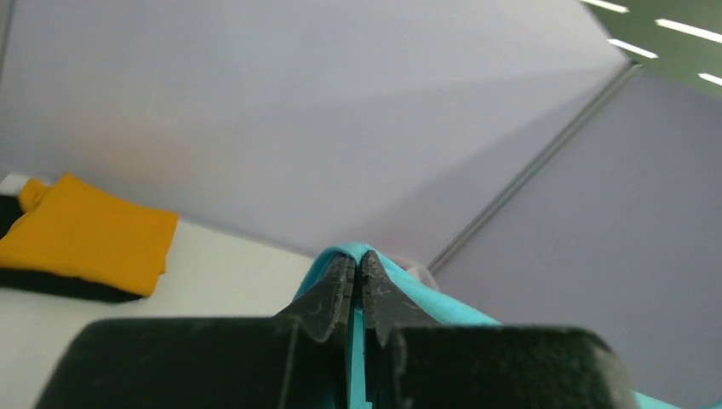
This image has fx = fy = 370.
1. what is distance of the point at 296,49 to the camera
73.5 centimeters
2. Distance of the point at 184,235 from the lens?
87.1 centimeters
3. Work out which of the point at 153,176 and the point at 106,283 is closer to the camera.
the point at 106,283
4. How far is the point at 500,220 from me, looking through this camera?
116.1 centimeters
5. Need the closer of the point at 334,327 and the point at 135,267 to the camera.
the point at 334,327
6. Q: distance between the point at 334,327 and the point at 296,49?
75.8 centimeters
